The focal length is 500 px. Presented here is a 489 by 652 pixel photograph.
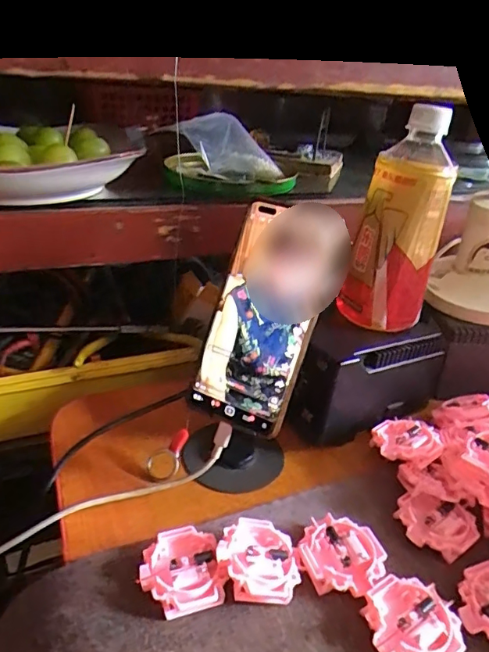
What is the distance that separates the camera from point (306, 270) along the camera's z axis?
0.38 m

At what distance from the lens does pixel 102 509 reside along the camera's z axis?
0.35m

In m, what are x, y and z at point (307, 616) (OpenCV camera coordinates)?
(0.037, 0.172, 0.296)

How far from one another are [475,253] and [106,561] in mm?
454

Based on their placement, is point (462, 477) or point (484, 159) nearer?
point (462, 477)

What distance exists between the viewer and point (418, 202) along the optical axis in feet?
1.31

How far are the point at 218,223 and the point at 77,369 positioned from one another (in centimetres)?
19.5

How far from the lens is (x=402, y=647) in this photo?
0.886ft

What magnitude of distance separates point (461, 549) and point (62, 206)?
15.18 inches

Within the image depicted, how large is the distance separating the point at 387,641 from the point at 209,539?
0.381ft

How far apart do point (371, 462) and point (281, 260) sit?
0.19 metres

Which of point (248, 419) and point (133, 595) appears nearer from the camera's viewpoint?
point (133, 595)

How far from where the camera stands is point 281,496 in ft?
1.25

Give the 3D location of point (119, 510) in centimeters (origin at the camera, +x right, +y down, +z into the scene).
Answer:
(-8.9, 13.1, 35.5)

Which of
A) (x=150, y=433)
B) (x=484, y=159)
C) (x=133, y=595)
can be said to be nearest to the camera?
(x=133, y=595)

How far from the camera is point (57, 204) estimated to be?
0.39 meters

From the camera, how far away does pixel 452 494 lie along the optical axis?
356 mm

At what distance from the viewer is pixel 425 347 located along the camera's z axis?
44.9 cm

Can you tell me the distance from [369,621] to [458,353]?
0.927ft

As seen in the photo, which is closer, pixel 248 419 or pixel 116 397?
pixel 248 419

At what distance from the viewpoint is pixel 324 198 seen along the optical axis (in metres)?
0.49

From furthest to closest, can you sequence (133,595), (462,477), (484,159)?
(484,159)
(462,477)
(133,595)

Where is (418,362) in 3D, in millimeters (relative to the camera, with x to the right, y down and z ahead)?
(156, 33, 449)
